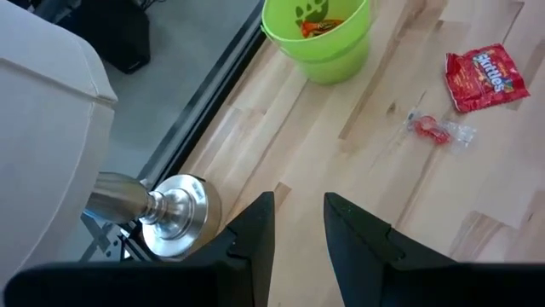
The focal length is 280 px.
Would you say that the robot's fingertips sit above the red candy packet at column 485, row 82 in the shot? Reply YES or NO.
NO.
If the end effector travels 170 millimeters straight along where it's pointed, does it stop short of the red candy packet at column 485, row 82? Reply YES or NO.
YES
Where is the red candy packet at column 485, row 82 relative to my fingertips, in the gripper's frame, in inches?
The gripper should go 9.7 inches to the right, 1.0 inches up and 9.8 inches forward.
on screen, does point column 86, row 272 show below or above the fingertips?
In the image, point column 86, row 272 is below the fingertips.
